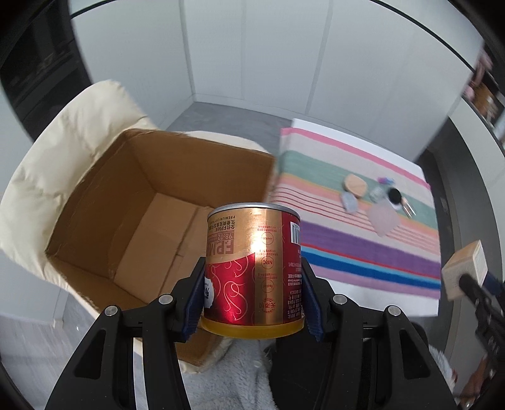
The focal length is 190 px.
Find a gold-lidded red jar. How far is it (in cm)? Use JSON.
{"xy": [253, 259], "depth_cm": 8.4}
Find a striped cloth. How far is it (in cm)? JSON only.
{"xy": [395, 268], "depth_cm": 36.1}
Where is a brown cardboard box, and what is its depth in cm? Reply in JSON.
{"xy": [130, 231], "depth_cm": 40.3}
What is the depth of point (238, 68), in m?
1.014
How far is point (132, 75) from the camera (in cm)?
69.0
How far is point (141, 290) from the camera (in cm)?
35.3
